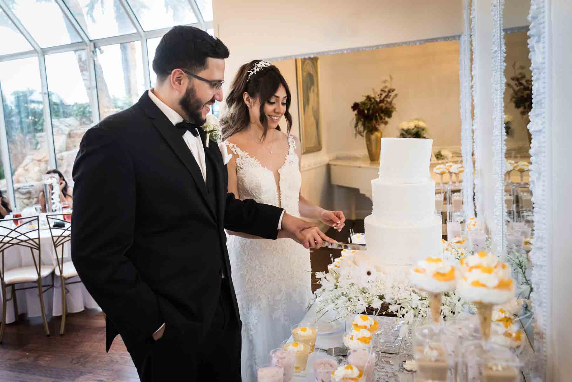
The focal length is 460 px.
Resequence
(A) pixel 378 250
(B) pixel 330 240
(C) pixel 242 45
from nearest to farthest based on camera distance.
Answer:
(A) pixel 378 250, (B) pixel 330 240, (C) pixel 242 45

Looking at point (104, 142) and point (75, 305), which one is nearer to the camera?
point (104, 142)

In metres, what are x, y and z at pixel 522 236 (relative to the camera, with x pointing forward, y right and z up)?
(1.52, 0.79, -0.15)

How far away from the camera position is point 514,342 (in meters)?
1.22

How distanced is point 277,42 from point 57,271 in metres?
3.19

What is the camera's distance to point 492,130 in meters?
2.57

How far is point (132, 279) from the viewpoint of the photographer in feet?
4.67

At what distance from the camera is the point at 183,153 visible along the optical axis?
1.55 metres

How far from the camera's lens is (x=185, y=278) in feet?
5.08

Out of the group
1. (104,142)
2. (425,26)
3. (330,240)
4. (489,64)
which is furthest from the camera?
(425,26)

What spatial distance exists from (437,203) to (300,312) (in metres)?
1.95

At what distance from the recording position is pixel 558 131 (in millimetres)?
1054

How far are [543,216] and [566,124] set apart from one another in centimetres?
25

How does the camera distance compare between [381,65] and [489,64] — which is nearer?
[489,64]

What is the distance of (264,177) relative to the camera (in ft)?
8.30

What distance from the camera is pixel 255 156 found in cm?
257

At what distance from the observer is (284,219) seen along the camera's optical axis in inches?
87.7

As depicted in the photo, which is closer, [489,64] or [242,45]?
[489,64]

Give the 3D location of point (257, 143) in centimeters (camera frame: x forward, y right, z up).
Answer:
(261, -16, 27)

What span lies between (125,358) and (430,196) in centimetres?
302

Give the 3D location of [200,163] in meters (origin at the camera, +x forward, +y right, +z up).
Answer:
(1.70, -0.32, 0.10)

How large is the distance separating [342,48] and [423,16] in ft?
2.53

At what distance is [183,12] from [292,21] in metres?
2.50
